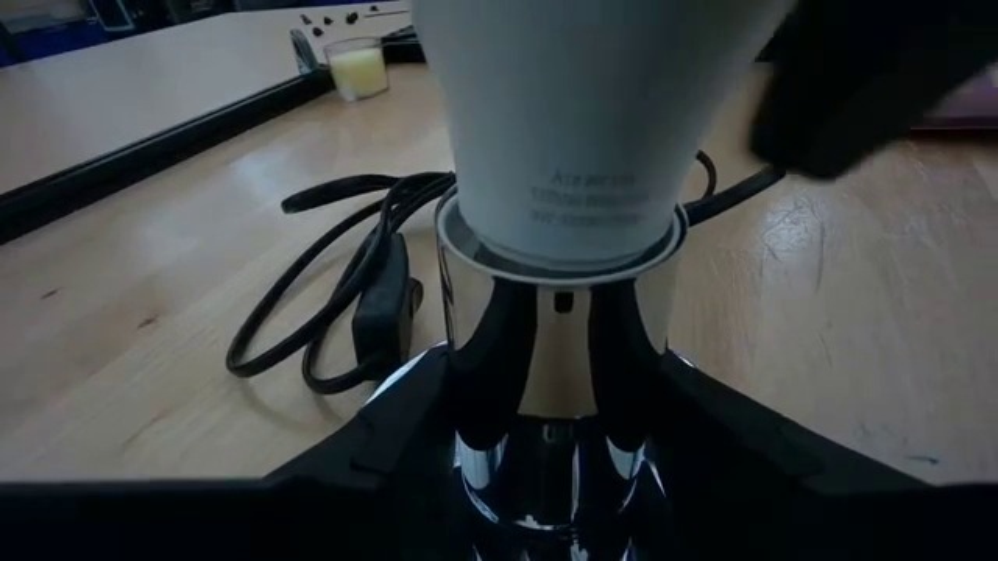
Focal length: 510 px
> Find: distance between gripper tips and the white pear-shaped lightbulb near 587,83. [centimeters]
roughly 6.9 cm
